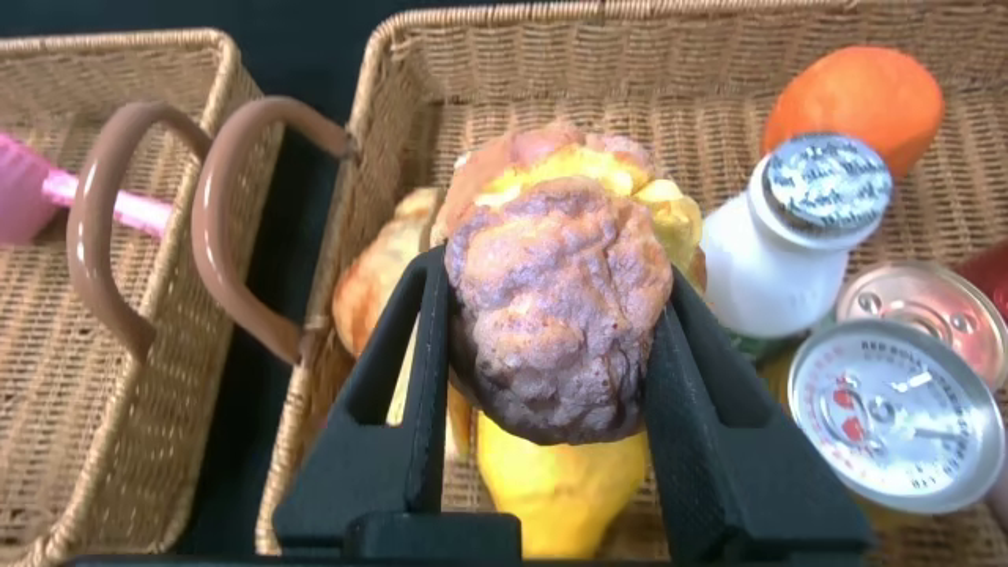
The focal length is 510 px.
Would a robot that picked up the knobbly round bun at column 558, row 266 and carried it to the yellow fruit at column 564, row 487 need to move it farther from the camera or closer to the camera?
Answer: farther
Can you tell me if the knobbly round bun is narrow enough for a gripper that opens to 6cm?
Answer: Yes
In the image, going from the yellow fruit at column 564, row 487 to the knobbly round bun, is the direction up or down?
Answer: up
